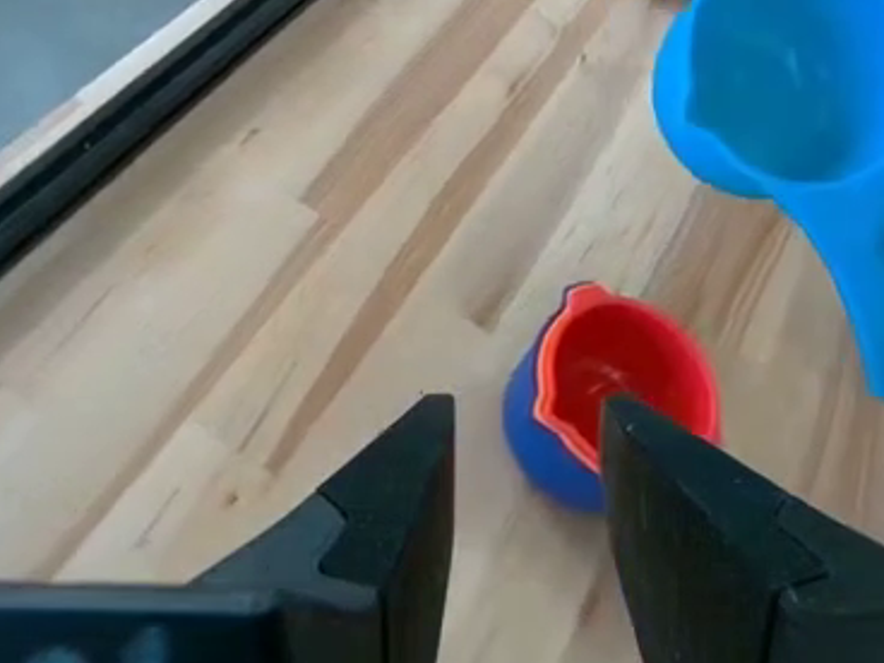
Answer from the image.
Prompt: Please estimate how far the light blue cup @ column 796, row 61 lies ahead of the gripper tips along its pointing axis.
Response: 0.135 m

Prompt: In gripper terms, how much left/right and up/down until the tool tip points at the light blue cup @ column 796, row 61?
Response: 0.083 m to the right, 0.043 m up

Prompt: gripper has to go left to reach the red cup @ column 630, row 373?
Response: Nope

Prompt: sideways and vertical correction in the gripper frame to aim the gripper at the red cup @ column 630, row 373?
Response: 0.064 m to the right, 0.099 m down

